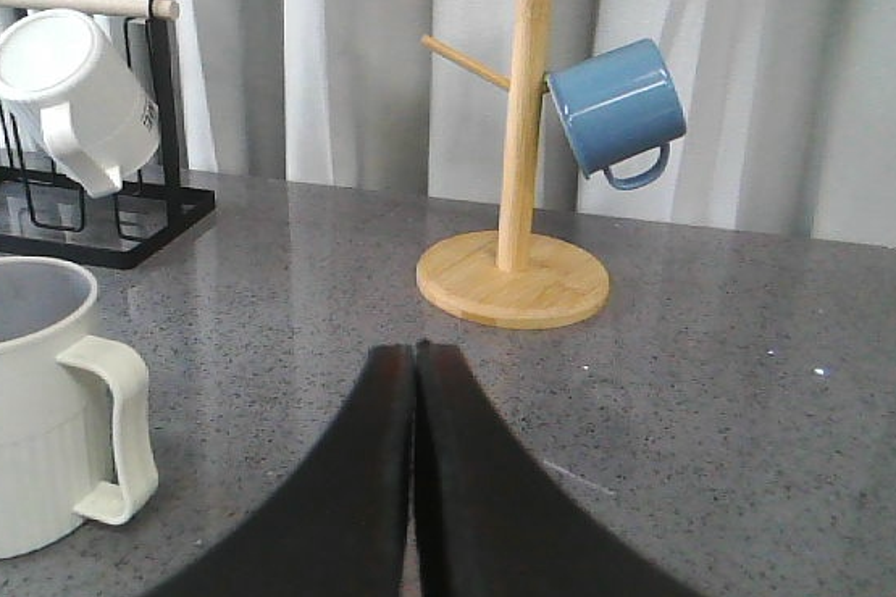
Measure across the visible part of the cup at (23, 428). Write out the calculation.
Real span ≈ 12.1 cm
Opposite edges: (8, 257), (35, 548)
Span in the image = √((35 - 8)² + (548 - 257)²) = 292 px
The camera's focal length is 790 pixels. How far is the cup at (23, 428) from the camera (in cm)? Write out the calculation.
Distance from the camera = focal length × real span / span in the image = 790 × 12.1 / 292 = 32.7 cm
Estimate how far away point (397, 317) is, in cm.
51.1
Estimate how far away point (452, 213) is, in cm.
67.6
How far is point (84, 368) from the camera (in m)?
0.300
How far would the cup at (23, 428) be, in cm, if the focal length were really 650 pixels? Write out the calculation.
Distance from the camera = focal length × real span / span in the image = 650 × 12.1 / 292 = 26.9 cm
